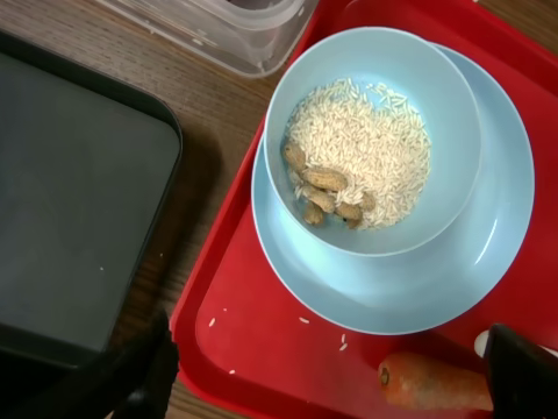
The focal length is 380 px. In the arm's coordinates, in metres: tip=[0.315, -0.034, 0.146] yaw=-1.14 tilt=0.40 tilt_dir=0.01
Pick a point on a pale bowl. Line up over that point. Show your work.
Pale bowl: pixel (364, 70)
Where the gripper would land: (288, 241)
Error right in the picture ≈ 0.046 m
Error up in the picture ≈ 0.108 m
Picture right, in the arm's axes = (cos(yaw), sin(yaw)) = (cos(-1.14), sin(-1.14)) = (0.418, -0.909)
Picture up, in the arm's axes = (-sin(yaw), cos(yaw)) = (0.909, 0.418)
Move = error right · picture right + error up · picture up = 0.046 · (0.418, -0.909) + 0.108 · (0.909, 0.418) = (0.117, 0.003) m
New position = tip + move = (0.315, -0.034) + (0.117, 0.003) = (0.432, -0.031) m
Length of the move = √(0.117² + 0.003²) = 0.117 m
Lined up to begin with (within 0.02 m)? 0.117 ≥ 0.02, so no
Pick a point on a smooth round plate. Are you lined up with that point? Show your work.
Smooth round plate: pixel (493, 221)
Where the gripper would land: (288, 241)
Error right in the picture ≈ 0.142 m
Error up in the picture ≈ 0.010 m
Picture right, in the arm's axes = (cos(yaw), sin(yaw)) = (cos(-1.14), sin(-1.14)) = (0.418, -0.909)
Picture up, in the arm's axes = (-sin(yaw), cos(yaw)) = (0.909, 0.418)
Move = error right · picture right + error up · picture up = 0.142 · (0.418, -0.909) + 0.010 · (0.909, 0.418) = (0.068, -0.125) m
New position = tip + move = (0.315, -0.034) + (0.068, -0.125) = (0.383, -0.159) m
Length of the move = √(0.068² + (-0.125)²) = 0.142 m
Lined up (within 0.02 m)? 0.142 ≥ 0.02, so no
